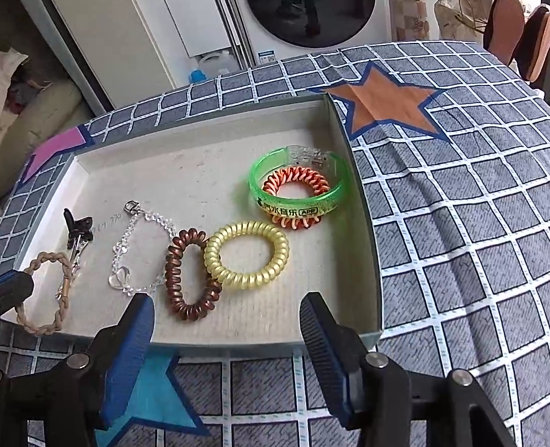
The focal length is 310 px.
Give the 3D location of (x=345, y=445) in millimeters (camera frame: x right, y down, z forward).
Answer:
(43, 118, 133)

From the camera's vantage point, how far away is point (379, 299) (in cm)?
14.9

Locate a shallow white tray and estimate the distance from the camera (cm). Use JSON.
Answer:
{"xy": [365, 241], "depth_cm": 17.9}

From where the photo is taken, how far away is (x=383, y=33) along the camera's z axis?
3.473 ft

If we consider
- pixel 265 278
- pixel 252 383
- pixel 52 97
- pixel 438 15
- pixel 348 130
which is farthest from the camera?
pixel 52 97

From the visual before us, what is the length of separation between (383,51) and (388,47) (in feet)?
0.054

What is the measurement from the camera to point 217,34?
108.7 centimetres

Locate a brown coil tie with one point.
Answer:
(191, 276)

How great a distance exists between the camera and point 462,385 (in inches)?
2.59

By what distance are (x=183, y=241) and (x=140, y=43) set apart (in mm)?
914

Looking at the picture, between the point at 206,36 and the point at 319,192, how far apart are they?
117.7 cm

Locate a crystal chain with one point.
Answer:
[138,251]

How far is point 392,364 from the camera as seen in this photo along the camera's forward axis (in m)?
0.077

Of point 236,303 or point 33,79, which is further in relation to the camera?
point 33,79

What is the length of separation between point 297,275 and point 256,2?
1139mm

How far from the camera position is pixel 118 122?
1.248ft

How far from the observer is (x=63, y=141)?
40.0 centimetres

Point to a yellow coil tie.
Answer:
(247, 256)

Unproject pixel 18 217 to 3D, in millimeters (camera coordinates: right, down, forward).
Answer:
(-344, -8, 317)

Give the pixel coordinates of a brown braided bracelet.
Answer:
(47, 296)

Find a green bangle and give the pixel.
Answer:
(300,185)

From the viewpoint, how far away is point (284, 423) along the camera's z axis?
0.147 meters
